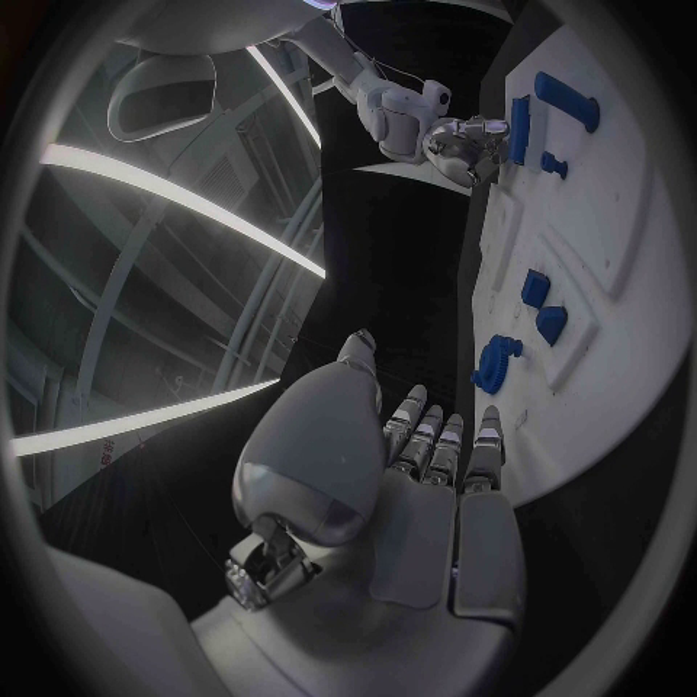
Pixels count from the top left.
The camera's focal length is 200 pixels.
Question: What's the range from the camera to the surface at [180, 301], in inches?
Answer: Somewhere near 59.6 in.

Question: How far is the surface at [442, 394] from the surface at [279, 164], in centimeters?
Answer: Best guess: 292.8 cm.

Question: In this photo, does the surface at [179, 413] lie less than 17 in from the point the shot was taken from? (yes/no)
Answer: no

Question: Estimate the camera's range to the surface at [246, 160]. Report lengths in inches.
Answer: I'd say 73.4 in.

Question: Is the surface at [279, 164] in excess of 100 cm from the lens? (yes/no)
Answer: yes

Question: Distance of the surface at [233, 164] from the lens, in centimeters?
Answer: Depth: 175.9 cm.

